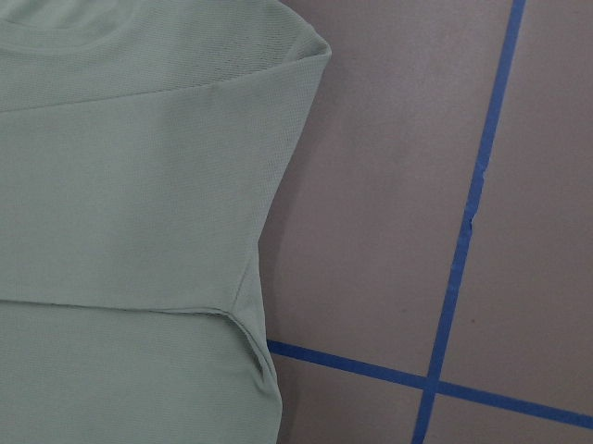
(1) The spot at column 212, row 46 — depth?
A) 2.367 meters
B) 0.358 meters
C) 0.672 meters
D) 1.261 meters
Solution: B
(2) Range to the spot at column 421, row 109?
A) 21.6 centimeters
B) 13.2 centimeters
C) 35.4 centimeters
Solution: C
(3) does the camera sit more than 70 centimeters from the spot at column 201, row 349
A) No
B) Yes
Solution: A
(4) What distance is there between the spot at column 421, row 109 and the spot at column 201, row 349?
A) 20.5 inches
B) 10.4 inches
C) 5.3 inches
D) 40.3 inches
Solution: B
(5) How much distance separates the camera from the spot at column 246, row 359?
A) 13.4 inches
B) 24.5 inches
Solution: A
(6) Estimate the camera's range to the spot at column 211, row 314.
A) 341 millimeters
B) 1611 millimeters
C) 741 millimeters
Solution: A
